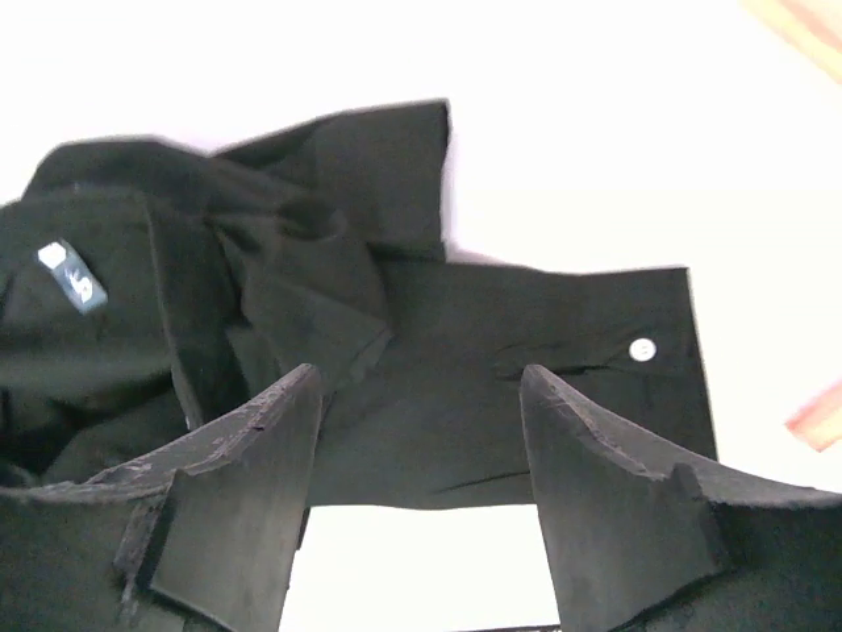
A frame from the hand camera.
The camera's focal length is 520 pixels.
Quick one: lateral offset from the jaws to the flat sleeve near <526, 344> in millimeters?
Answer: right 59
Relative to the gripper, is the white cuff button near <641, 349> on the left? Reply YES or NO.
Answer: NO.
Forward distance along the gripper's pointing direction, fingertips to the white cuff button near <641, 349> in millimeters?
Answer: 73
